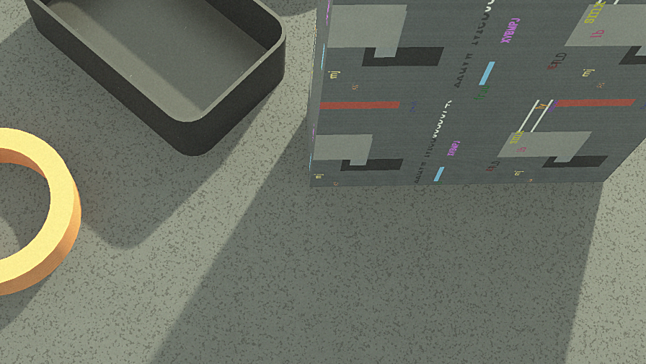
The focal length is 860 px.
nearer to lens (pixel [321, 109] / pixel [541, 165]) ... pixel [321, 109]
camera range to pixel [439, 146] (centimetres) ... 51.9
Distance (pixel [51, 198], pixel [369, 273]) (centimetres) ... 20.4
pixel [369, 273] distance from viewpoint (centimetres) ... 55.0
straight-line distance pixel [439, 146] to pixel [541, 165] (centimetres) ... 7.9
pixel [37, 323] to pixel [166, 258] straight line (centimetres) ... 8.7
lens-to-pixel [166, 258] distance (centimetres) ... 54.5
